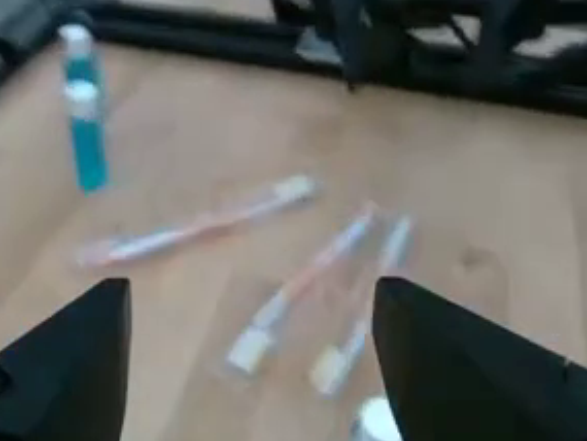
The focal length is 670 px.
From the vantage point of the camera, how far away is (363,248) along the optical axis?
1.699ft

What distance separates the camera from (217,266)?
19.34 inches

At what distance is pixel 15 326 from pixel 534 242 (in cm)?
38.5

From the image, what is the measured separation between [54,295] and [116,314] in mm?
400

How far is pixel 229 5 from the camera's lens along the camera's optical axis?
2.566 ft

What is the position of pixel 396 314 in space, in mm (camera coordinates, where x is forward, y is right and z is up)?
(100, 14, -13)

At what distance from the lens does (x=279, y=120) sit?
63.5 cm

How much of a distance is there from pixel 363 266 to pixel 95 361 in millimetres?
430

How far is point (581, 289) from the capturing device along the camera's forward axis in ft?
1.650

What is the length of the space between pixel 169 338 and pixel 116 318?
14.35 inches

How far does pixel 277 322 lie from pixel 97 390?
1.253 feet

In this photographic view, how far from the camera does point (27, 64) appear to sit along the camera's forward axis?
682 mm

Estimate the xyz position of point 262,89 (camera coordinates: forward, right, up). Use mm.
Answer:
(674, -33, 133)

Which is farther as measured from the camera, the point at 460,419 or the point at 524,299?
the point at 524,299

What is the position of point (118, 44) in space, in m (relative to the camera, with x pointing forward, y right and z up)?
(0.726, -0.198, 0.199)

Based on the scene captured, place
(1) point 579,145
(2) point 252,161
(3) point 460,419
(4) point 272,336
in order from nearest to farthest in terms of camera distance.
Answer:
(3) point 460,419
(4) point 272,336
(2) point 252,161
(1) point 579,145

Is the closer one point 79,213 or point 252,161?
point 79,213

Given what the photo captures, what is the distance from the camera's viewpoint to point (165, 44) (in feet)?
2.338

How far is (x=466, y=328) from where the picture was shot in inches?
3.51

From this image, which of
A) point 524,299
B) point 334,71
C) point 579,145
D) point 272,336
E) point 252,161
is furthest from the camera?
point 334,71

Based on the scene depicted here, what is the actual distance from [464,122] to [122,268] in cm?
35.2

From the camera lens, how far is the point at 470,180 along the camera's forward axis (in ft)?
1.923

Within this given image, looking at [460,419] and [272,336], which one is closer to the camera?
[460,419]
